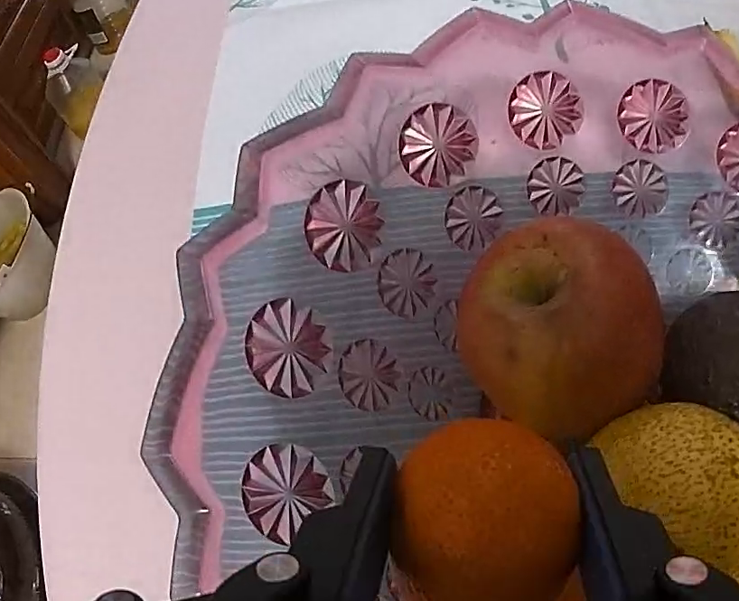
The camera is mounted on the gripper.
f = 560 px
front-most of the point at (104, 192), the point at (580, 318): the point at (580, 318)
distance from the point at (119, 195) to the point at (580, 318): 8.6 inches
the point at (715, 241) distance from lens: 7.3 inches
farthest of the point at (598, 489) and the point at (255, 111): the point at (255, 111)
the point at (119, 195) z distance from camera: 9.8 inches
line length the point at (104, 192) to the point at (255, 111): 3.3 inches
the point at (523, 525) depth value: 3.5 inches
